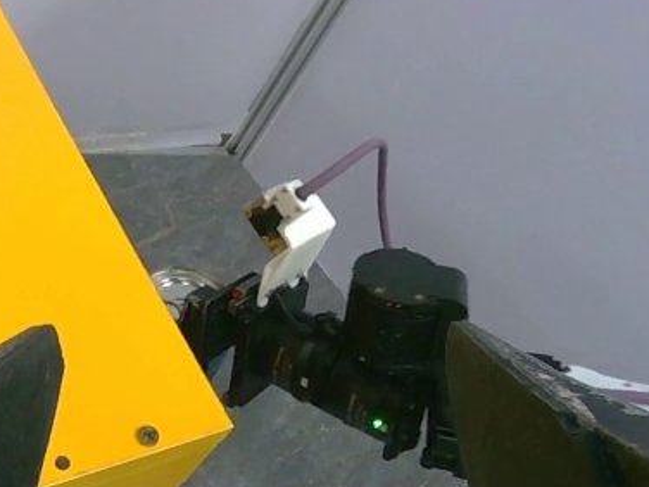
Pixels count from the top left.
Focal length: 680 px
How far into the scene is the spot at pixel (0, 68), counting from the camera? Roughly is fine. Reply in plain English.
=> Depth: 322 millimetres.
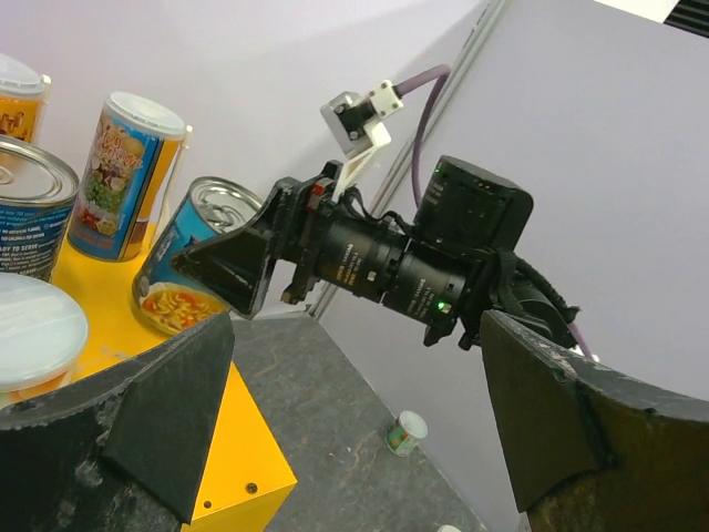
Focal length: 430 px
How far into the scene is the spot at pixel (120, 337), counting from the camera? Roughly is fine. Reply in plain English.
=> Depth: 342 millimetres.
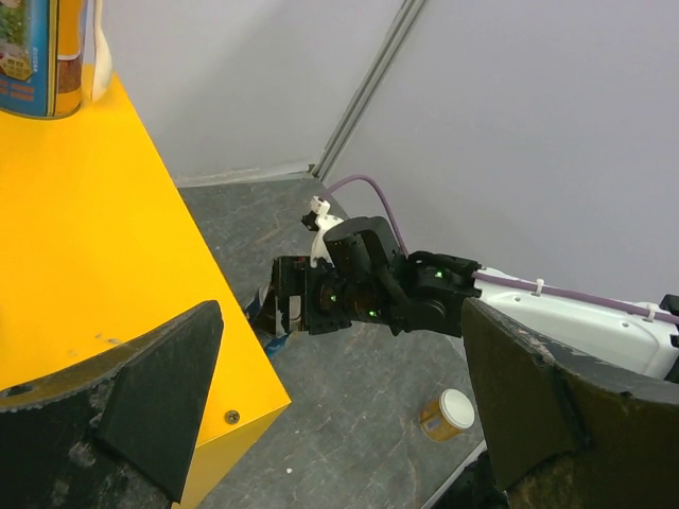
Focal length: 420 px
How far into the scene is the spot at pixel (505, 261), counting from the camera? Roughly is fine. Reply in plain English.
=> Depth: 832 millimetres.
